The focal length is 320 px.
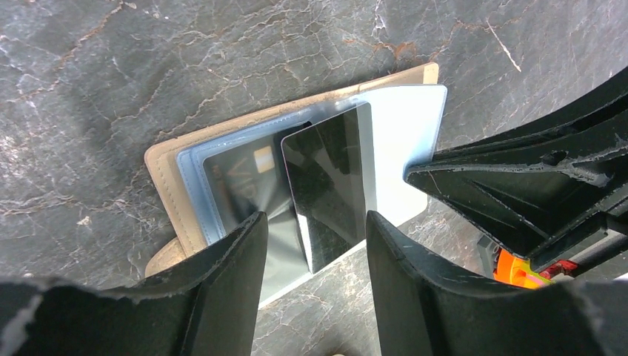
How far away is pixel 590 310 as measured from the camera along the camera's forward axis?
0.104ft

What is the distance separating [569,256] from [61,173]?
21.4 cm

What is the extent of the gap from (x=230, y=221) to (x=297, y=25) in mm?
91

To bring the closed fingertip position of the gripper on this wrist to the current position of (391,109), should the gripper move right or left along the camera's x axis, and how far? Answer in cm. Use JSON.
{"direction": "right", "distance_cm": 4.1}

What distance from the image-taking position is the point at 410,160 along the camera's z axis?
0.20 meters

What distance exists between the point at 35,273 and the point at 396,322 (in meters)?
0.13

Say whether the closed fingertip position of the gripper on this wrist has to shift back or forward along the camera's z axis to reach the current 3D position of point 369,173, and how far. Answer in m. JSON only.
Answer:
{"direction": "forward", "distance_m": 0.034}

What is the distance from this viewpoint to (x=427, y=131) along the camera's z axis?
0.631 feet

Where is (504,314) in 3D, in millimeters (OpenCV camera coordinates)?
(25, 18, 43)

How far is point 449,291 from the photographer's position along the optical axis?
6.1 centimetres

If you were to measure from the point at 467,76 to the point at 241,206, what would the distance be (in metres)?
0.17

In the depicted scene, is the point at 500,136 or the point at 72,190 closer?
the point at 72,190

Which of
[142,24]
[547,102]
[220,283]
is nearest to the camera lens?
[220,283]

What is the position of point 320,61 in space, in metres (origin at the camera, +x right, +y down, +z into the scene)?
(0.001, -0.055, 0.150)

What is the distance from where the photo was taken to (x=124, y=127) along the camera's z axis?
11.5cm

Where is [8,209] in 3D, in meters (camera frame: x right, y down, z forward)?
(-0.103, 0.010, 0.105)

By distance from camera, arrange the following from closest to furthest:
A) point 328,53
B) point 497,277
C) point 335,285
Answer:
point 328,53, point 335,285, point 497,277

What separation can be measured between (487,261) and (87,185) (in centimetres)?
33.5

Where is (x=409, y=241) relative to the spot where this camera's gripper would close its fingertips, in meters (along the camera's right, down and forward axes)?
(0.031, 0.002, -0.045)

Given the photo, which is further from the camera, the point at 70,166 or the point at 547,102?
the point at 547,102

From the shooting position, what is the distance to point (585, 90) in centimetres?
33.3

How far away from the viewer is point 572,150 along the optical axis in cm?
13.5

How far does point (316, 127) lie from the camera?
149 millimetres

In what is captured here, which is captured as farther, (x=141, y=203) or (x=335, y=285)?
(x=335, y=285)

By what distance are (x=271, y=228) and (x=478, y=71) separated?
0.18m

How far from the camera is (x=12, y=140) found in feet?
0.33

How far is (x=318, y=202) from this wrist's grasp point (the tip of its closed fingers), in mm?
19
